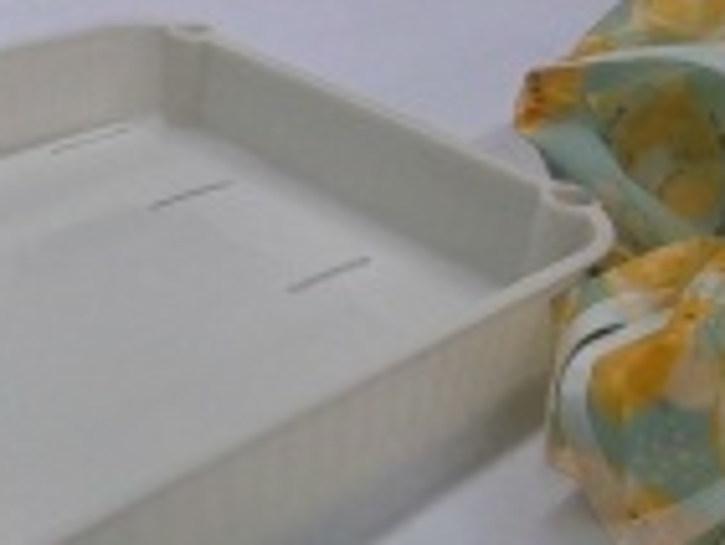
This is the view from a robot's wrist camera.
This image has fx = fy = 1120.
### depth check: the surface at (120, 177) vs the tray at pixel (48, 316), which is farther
surface at (120, 177)

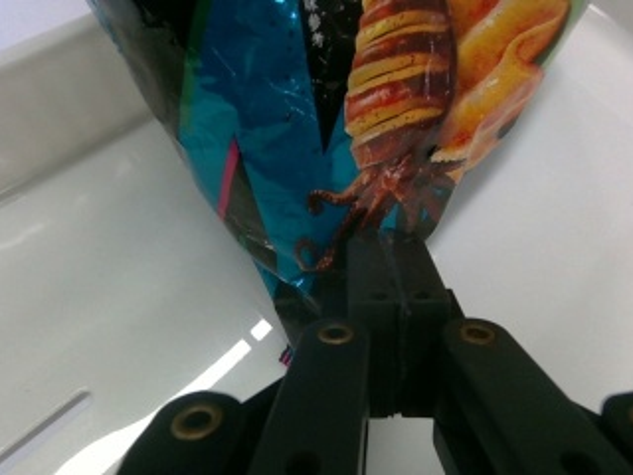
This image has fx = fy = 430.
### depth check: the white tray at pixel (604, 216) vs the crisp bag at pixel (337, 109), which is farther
white tray

